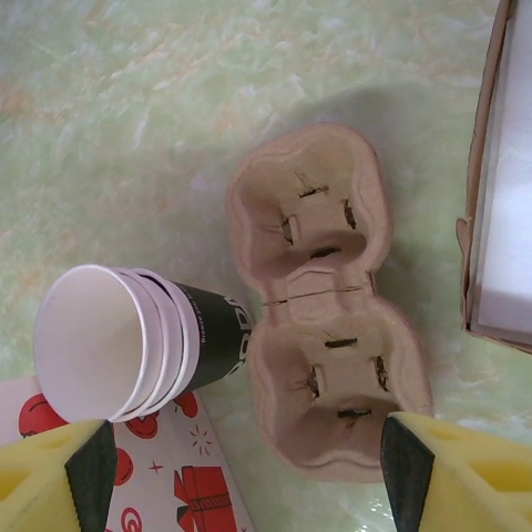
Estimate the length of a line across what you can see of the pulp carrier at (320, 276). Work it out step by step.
Physical size ≈ 21.4 cm
Endpoints: (294, 131), (357, 483)
Size in pixels = √((357 - 294)² + (483 - 131)²) = 358 px
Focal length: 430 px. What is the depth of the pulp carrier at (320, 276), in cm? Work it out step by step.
Distance = focal length × physical size / size in pixels = 430 × 21.4 / 358 = 25.7 cm
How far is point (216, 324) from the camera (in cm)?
28.3
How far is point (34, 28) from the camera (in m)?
0.549
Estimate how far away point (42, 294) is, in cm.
48.4
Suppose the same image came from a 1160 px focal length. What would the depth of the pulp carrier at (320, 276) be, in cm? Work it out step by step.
Distance = focal length × physical size / size in pixels = 1160 × 21.4 / 358 = 69.3 cm
